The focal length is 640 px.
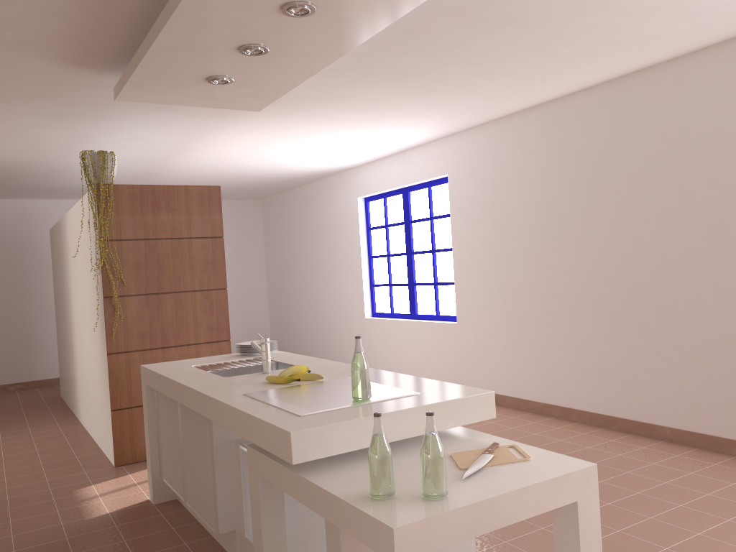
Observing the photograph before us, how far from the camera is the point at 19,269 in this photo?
836 cm

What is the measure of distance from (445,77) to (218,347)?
102 inches

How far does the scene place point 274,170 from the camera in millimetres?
7408

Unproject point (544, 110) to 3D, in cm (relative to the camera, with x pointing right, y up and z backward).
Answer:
(139, 131, -502)

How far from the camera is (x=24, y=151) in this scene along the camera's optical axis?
218 inches

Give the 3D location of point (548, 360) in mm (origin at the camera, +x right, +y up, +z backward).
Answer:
(1455, -682, -5150)

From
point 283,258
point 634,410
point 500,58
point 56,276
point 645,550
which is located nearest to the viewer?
point 645,550

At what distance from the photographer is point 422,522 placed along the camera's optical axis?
1.59 m

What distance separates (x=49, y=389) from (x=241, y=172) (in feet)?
12.6

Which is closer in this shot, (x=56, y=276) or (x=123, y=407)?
(x=123, y=407)

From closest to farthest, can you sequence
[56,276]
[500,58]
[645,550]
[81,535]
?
[645,550]
[81,535]
[500,58]
[56,276]

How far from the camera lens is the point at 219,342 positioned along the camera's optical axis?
4.90 m

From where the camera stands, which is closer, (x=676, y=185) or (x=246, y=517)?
(x=246, y=517)

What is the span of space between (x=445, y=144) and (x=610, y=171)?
1.91 meters

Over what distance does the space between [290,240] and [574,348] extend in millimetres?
5274

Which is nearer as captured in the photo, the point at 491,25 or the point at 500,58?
the point at 491,25

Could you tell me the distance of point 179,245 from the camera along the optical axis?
4763mm

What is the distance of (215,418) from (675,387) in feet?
10.2

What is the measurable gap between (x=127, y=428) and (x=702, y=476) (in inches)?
146

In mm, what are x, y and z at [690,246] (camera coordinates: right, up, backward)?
(2054, 190, -4061)

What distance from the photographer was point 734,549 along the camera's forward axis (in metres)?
2.68

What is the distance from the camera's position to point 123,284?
4551 mm

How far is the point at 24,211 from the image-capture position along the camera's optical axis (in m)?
8.41
